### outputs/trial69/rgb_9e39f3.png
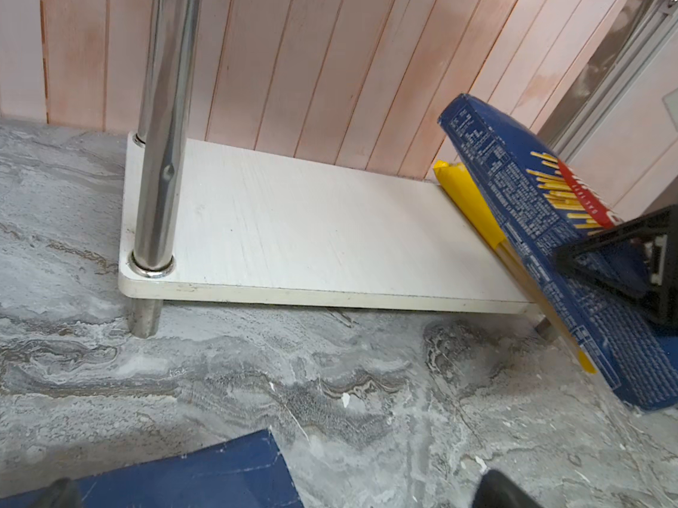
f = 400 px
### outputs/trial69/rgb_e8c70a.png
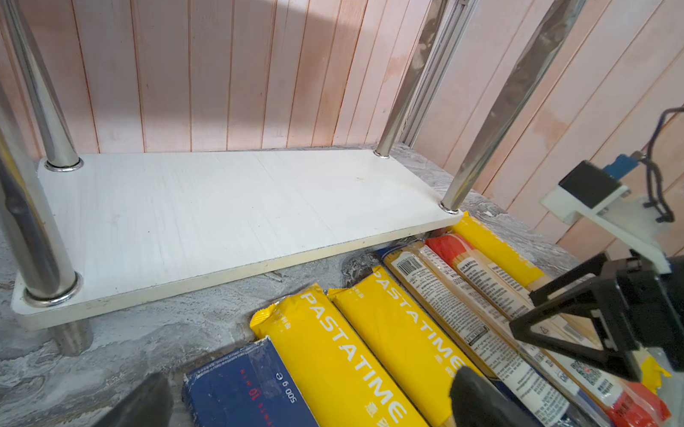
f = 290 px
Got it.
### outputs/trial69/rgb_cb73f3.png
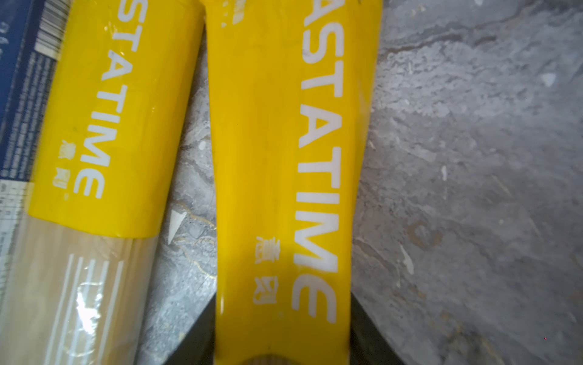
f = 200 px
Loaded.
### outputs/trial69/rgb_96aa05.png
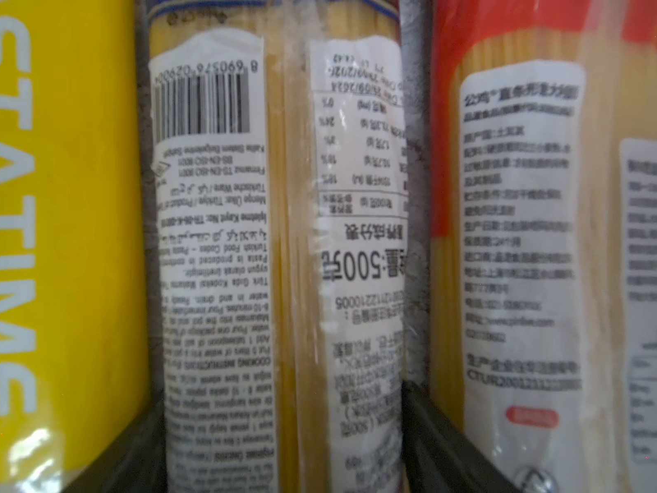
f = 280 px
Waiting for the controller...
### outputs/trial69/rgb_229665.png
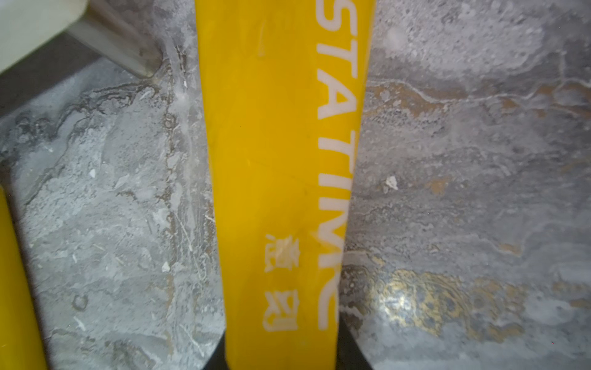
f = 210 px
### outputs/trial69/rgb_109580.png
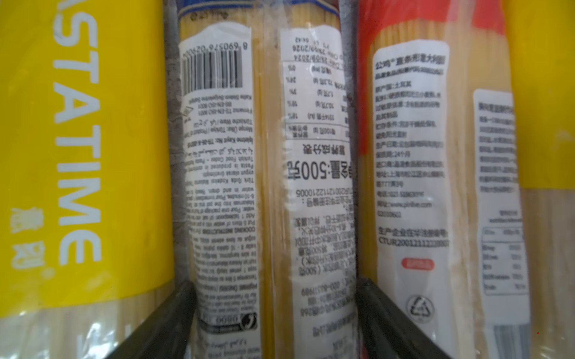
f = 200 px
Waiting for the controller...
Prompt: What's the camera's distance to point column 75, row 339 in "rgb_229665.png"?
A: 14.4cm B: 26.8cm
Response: A

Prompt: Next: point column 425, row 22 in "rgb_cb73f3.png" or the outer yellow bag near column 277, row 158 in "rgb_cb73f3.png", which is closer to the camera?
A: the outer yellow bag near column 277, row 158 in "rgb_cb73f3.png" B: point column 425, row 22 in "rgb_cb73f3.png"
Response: A

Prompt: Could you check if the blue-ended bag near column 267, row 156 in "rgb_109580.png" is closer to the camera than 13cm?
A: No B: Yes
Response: B

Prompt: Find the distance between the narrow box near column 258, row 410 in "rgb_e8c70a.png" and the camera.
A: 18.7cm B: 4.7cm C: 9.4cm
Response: A

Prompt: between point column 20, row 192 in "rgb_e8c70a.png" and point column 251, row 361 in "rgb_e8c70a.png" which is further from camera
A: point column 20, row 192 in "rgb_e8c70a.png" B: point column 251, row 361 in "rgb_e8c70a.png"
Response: B

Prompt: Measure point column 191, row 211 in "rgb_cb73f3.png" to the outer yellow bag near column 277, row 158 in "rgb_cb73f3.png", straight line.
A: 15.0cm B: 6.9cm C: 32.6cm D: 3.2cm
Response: B

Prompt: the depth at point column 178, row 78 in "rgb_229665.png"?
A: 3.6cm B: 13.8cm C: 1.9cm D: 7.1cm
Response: B

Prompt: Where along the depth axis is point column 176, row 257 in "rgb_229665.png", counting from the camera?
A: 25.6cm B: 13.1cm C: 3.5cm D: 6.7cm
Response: B

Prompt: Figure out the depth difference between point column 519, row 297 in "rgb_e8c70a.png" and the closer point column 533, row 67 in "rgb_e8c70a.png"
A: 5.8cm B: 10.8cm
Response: A

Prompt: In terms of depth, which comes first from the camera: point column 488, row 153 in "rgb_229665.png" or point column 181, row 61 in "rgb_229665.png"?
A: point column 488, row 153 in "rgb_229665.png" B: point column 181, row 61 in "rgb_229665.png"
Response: A

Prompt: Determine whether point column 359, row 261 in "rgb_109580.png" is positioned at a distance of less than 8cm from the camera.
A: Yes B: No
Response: B

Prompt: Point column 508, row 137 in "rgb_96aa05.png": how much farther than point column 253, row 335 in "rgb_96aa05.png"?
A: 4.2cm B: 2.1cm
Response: B

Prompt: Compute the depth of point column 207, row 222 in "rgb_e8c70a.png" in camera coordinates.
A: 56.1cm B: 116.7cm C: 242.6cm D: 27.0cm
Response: D

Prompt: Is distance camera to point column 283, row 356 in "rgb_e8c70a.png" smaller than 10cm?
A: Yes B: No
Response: B

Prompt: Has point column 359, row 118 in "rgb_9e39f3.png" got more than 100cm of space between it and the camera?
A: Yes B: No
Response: B

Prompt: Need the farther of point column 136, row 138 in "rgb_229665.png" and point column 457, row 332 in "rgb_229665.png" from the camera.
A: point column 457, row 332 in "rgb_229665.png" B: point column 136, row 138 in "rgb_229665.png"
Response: B

